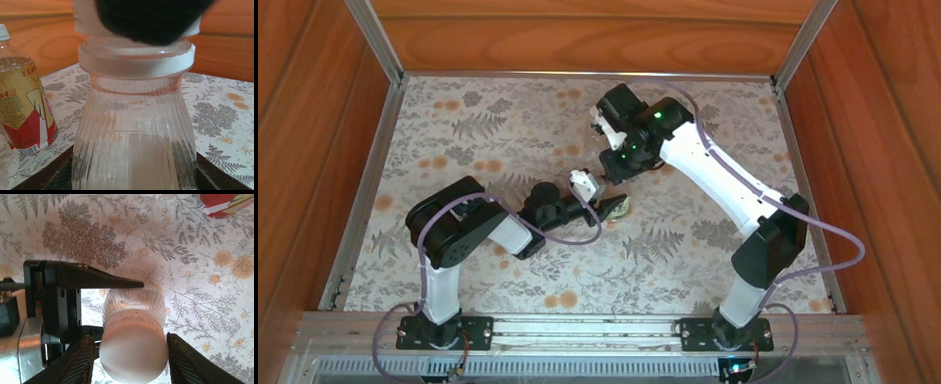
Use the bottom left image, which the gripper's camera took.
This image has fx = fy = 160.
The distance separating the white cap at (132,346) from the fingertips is 0.5 in.
